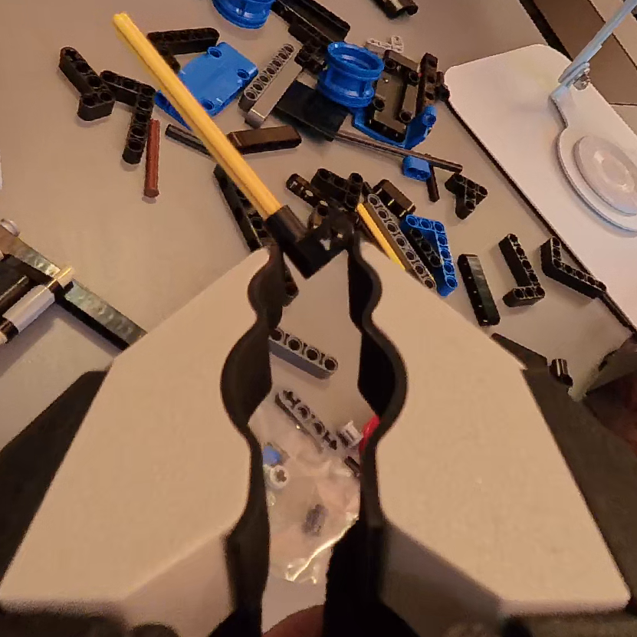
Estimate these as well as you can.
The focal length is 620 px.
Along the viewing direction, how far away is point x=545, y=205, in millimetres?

366 millimetres

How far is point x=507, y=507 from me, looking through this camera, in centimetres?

7.4 centimetres

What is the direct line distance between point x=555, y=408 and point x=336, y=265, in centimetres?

19.3 centimetres

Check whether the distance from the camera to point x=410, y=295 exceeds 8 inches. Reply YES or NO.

NO

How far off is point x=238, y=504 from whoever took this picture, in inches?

2.9 inches

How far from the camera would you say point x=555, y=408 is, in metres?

0.088 metres

